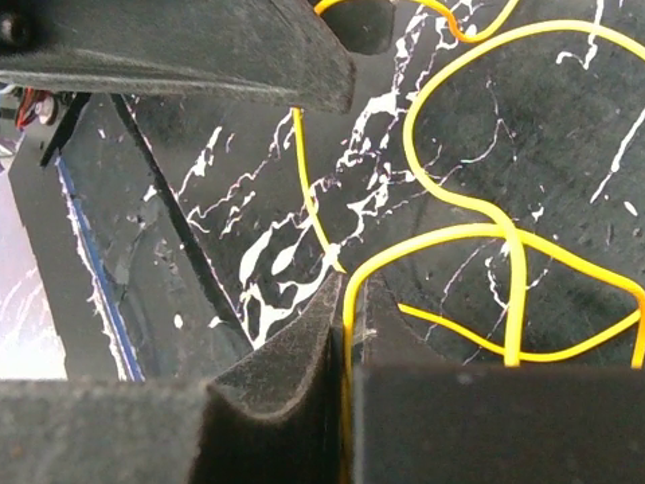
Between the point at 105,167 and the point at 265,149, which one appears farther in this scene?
the point at 105,167

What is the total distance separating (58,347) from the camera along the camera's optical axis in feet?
1.19

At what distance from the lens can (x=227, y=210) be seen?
264mm

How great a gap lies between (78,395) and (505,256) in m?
0.15

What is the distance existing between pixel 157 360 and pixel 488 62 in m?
0.21

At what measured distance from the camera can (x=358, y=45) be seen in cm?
16.6

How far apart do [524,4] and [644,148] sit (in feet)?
0.20

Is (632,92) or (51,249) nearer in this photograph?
(632,92)

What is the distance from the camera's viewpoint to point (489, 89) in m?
0.18

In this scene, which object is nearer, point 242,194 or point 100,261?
point 242,194

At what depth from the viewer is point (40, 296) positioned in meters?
0.39

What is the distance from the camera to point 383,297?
0.399 ft

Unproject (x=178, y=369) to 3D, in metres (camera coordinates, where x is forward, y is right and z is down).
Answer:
(0.279, -0.065, 0.058)

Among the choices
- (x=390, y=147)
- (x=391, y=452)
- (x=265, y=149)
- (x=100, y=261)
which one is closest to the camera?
(x=391, y=452)

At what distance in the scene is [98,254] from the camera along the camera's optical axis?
1.138 ft

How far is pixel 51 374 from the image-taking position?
363 millimetres

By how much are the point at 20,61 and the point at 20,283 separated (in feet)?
1.07

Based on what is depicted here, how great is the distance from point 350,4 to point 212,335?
159 millimetres

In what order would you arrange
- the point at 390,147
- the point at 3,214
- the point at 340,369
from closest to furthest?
the point at 340,369 → the point at 390,147 → the point at 3,214

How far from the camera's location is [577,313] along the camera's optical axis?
15.0cm

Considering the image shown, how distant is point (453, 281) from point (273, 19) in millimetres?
97

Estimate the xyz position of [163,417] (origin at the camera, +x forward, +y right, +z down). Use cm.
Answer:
(3.3, -0.9, 1.0)

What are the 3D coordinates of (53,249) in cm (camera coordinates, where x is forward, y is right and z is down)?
(38.6, -16.8, 0.4)
